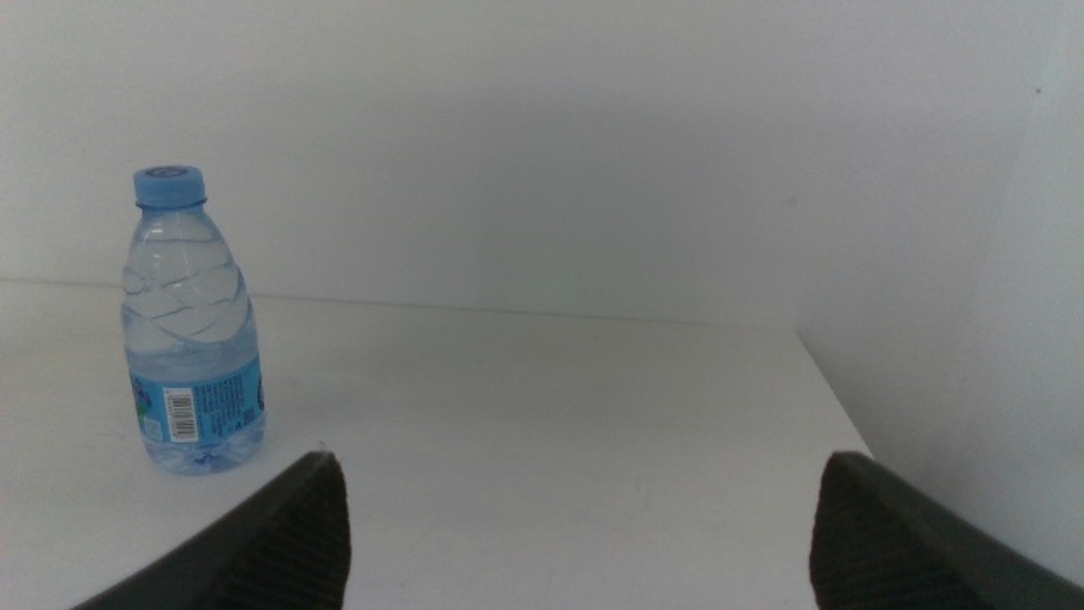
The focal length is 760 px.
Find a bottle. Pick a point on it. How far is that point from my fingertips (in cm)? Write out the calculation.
Where the fingertips would meet: pixel (578, 515), depth ≈ 11.9 cm
Bottle: pixel (187, 310), depth ≈ 39.2 cm
Forward = object depth - fingertip depth = 39.2 - 11.9 = 27.3 cm
Right of the fingertips ≈ -18.2 cm
Down from the fingertips ≈ -3.1 cm
Total distance = sqrt(forward^2 + right^2 + down^2) = sqrt(27.3^2 + (-18.2)^2 + (-3.1)^2) = 33.0 cm
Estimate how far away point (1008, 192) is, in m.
0.601
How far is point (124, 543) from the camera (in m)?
0.374
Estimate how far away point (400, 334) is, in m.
0.605
